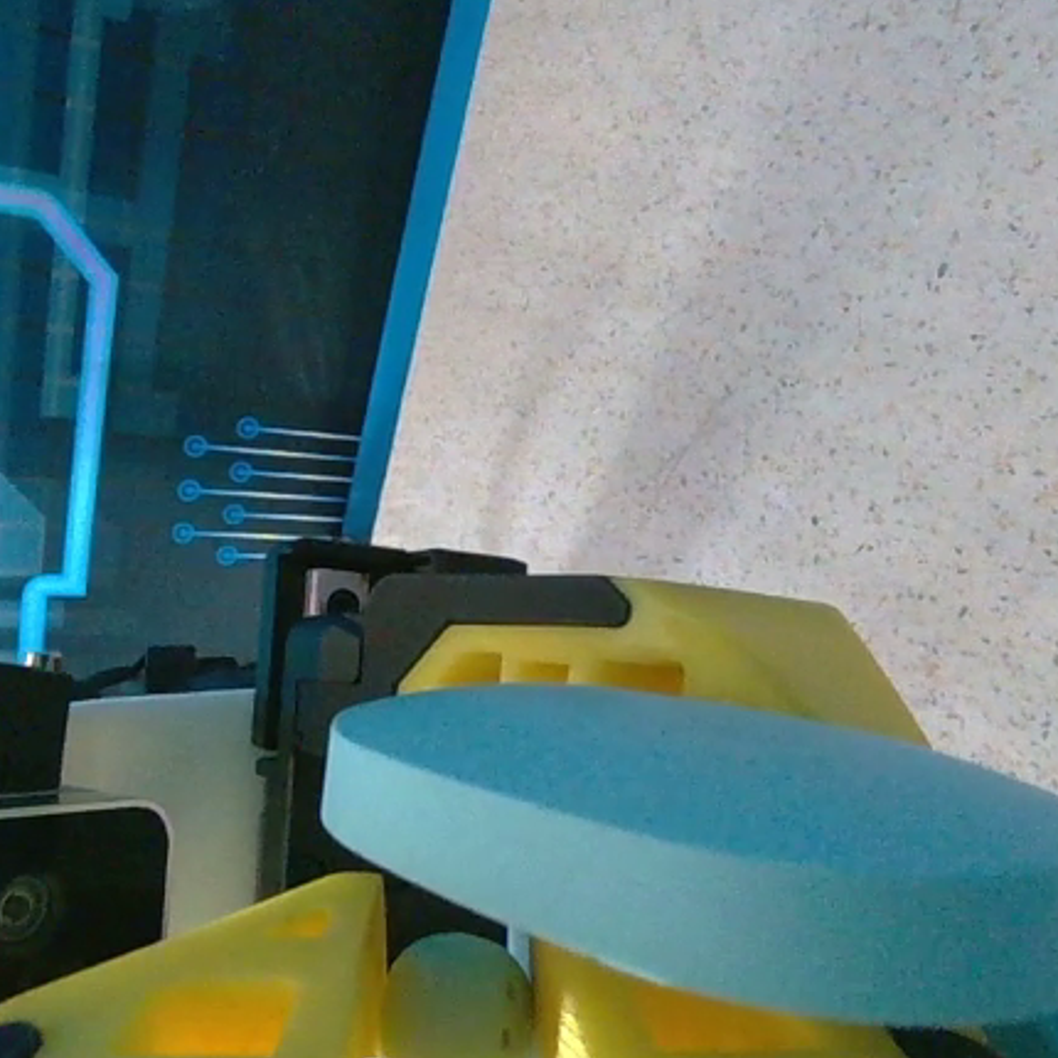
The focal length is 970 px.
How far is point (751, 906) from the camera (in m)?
0.050
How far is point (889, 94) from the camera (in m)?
0.371
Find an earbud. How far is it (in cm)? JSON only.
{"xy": [458, 1024], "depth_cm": 8.4}
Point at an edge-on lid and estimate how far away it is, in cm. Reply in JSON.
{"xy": [712, 852], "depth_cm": 5.1}
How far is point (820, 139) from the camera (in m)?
0.398
